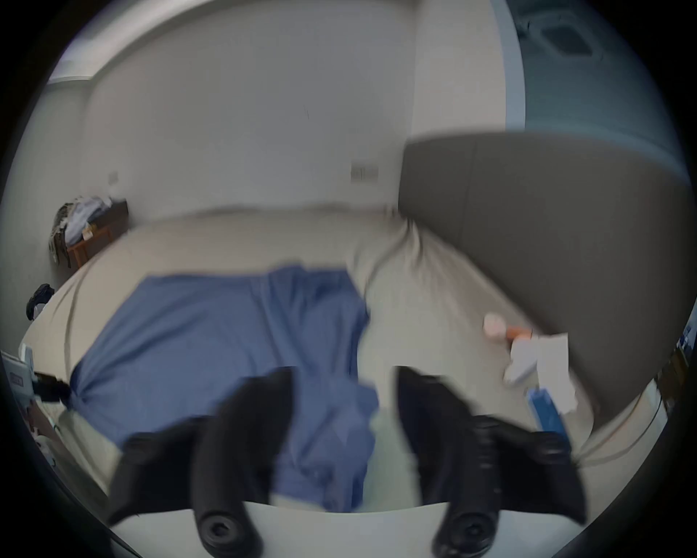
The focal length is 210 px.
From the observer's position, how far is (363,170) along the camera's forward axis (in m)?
1.219

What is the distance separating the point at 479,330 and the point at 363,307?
252 millimetres

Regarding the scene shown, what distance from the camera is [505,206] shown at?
44.5cm

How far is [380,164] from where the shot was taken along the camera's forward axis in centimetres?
120.9

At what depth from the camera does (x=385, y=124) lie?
1.064 metres

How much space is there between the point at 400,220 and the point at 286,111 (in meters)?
0.979

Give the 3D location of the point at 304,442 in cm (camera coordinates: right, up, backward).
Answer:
(-5.4, -19.6, -19.5)

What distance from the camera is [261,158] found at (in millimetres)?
1093

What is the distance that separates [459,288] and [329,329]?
1.207 ft

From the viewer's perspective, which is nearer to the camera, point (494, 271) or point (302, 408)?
point (302, 408)

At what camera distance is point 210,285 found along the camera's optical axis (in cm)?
45.1

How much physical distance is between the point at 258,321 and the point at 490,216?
67.7 centimetres

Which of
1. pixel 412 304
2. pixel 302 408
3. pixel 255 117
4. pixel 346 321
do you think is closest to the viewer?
pixel 302 408

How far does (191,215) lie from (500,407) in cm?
170.6

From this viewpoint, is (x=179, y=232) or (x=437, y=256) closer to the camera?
(x=437, y=256)

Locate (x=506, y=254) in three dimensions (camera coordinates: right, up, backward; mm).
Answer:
(441, 70, -466)

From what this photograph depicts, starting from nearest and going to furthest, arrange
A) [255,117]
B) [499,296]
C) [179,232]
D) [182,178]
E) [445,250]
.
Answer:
[499,296], [445,250], [179,232], [255,117], [182,178]

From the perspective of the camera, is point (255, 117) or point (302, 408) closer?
point (302, 408)

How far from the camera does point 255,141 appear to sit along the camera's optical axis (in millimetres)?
1027

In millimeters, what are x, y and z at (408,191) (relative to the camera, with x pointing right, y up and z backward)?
(355, 520, -1120)

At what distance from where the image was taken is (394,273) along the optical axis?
0.550 meters

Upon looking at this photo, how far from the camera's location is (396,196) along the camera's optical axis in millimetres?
1333

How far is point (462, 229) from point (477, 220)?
0.089 metres
